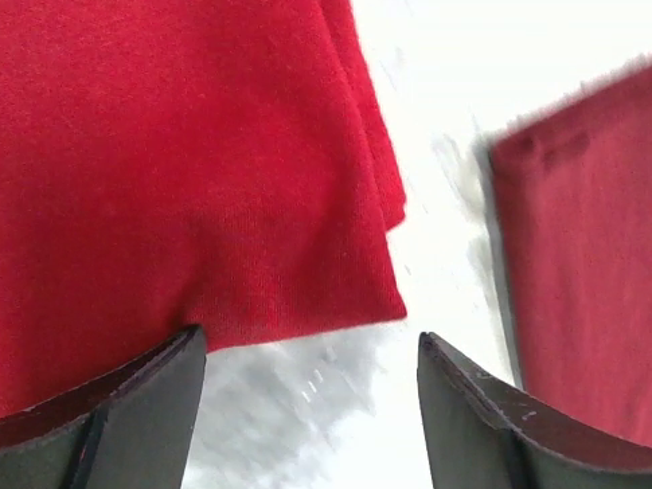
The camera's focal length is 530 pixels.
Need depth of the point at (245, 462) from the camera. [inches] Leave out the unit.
7.0

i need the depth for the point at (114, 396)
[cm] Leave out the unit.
9.1

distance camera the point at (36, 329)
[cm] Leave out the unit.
12.9

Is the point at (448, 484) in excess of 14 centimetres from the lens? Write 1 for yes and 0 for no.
0

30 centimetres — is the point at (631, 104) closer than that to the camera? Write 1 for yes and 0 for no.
1

